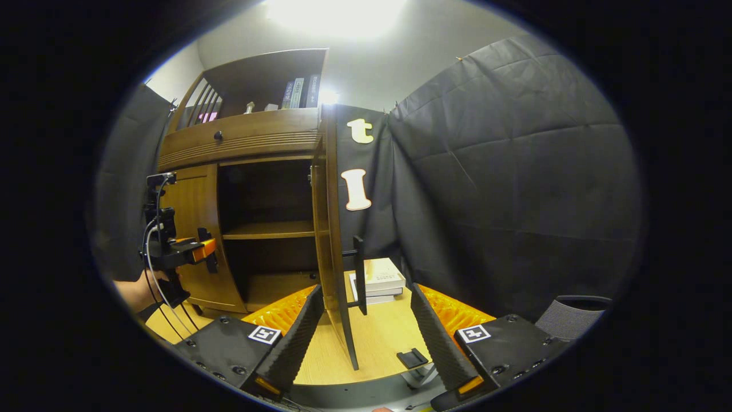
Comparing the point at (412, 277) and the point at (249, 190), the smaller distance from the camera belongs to the point at (249, 190).
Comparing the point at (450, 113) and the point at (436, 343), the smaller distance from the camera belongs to the point at (436, 343).
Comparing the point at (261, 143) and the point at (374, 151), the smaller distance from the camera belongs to the point at (261, 143).
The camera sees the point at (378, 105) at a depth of 1.40 metres.
